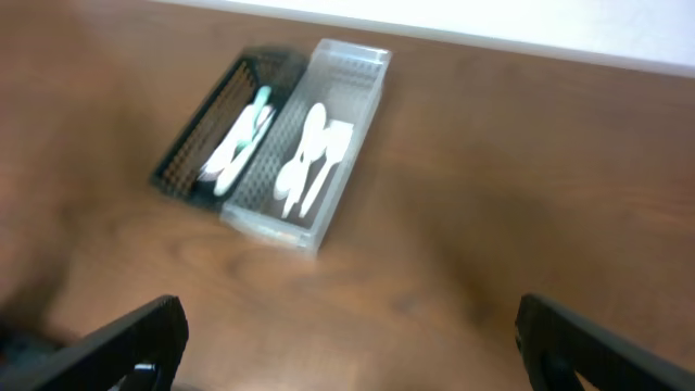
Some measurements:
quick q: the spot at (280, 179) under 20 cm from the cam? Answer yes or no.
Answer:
no
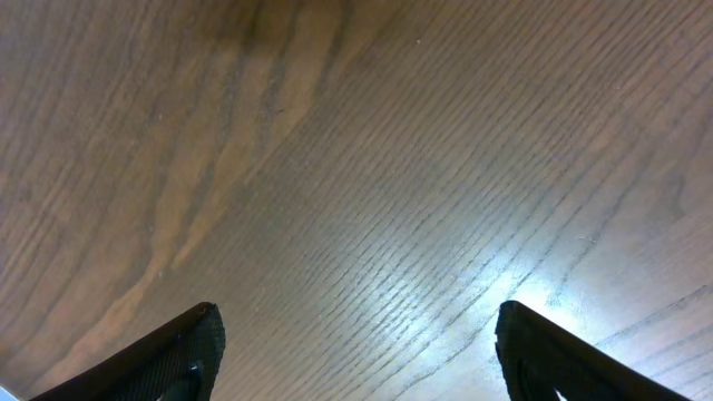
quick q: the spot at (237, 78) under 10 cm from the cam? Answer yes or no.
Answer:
no
